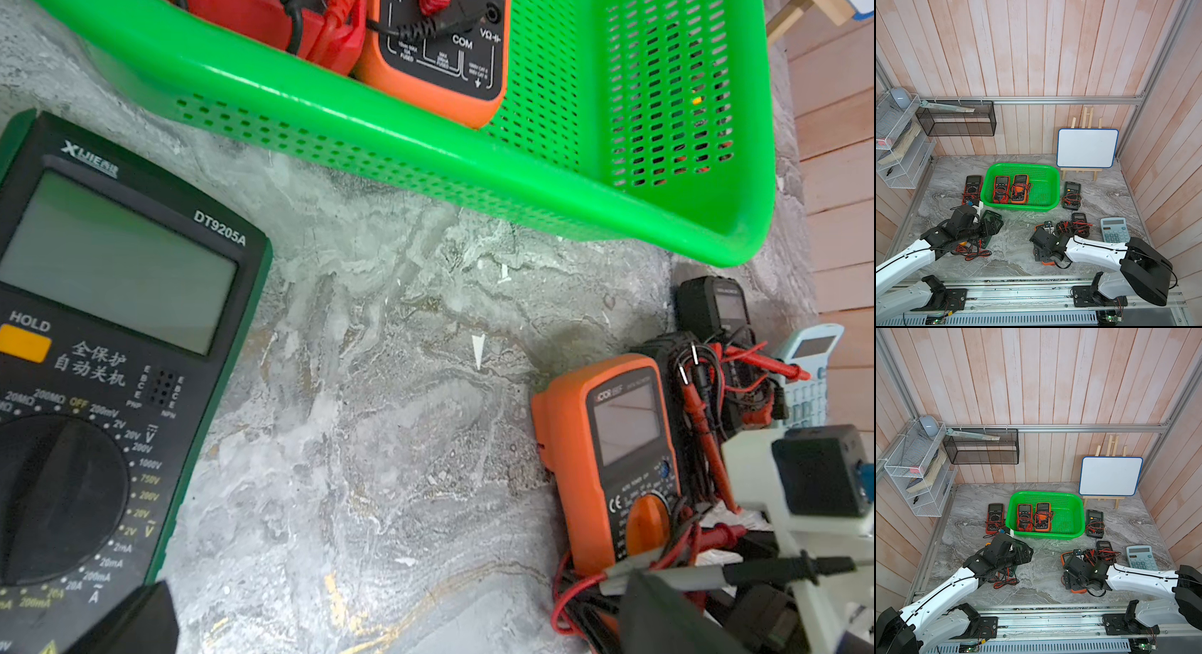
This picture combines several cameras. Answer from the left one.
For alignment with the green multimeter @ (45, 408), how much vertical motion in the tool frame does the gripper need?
8 mm up

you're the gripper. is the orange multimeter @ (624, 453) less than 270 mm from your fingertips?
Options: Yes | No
Yes

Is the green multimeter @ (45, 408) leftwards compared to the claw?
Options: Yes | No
Yes

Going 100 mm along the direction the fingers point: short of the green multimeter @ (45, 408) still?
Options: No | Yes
No

